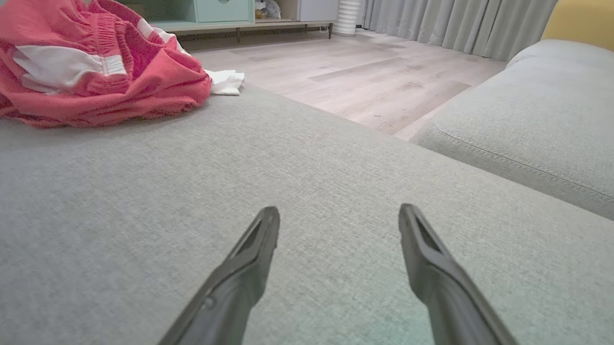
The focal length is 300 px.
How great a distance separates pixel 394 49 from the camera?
278.0 centimetres

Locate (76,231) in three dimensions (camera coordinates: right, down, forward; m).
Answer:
(-0.127, 0.033, 0.170)

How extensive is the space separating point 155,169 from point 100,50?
0.421 ft

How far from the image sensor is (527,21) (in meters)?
2.646

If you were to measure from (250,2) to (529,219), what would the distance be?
7.707 ft

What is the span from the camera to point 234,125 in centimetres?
29.9

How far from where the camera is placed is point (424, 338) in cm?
11.9

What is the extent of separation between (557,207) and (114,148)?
36.1cm

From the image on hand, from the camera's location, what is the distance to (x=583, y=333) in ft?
0.396

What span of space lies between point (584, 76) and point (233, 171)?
1.022 metres

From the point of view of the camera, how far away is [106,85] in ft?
0.863

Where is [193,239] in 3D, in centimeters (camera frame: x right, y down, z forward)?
(-6.1, 3.7, 16.6)

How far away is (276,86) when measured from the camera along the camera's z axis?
5.311 feet

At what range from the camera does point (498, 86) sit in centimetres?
61.9

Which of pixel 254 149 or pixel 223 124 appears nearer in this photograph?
pixel 254 149

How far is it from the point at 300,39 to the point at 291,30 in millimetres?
406

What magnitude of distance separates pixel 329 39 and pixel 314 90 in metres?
1.528

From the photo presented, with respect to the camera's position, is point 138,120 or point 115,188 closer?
point 115,188

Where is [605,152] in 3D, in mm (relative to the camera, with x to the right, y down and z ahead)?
(415, -29, 369)

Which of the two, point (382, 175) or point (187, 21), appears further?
point (187, 21)

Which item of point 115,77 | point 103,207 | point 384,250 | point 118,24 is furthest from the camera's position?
point 118,24

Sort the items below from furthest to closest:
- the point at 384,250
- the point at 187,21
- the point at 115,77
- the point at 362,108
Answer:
the point at 187,21
the point at 362,108
the point at 115,77
the point at 384,250

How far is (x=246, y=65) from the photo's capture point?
1913 millimetres
